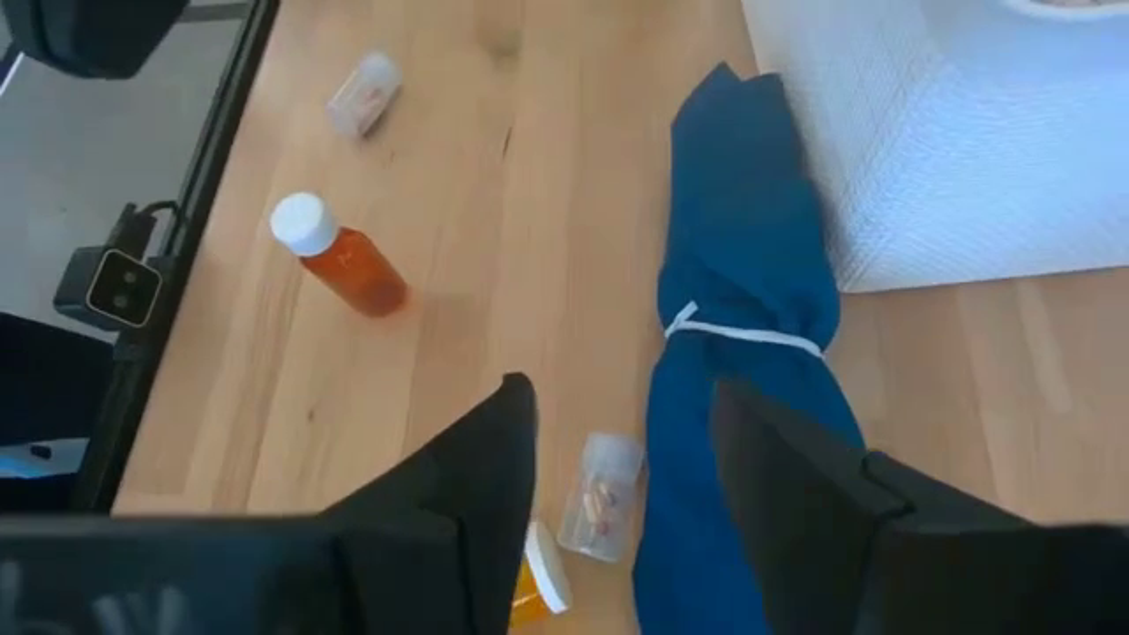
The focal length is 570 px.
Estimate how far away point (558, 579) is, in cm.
28.0
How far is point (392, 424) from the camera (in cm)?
34.4
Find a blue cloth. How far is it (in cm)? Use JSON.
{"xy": [747, 265], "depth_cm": 26.3}
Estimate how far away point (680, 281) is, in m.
0.296
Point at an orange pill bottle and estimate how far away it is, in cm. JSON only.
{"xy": [343, 258], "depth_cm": 31.0}
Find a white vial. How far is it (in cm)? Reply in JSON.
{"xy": [366, 94], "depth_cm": 43.1}
